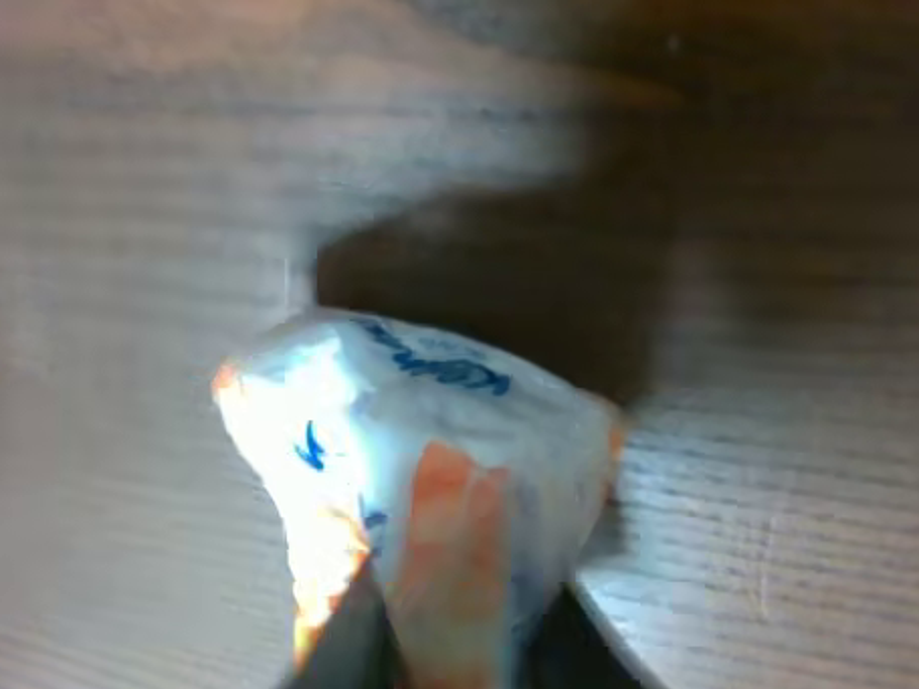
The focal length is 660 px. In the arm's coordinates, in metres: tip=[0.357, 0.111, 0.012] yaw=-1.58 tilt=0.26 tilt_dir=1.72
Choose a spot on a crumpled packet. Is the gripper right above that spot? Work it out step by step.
Crumpled packet: pixel (404, 437)
Where the gripper would land: (473, 502)
Error right in the picture ≈ -0.003 m
Error up in the picture ≈ 0.032 m
Picture right, in the arm's axes = (cos(yaw), sin(yaw)) = (cos(-1.58), sin(-1.58)) = (-0.009, -1.000)
Picture up, in the arm's axes = (-sin(yaw), cos(yaw)) = (1.000, -0.009)
Move = error right * picture right + error up * picture up = -0.003 * (-0.009, -1.000) + 0.032 * (1.000, -0.009) = (0.032, 0.003) m
New position = tip + move = (0.357, 0.111) + (0.032, 0.003) = (0.389, 0.114) m
Length of the move = sqrt(0.032^2 + 0.003^2) = 0.032 m
Lined up (within 0.02 m)? 0.032 >= 0.02, so no
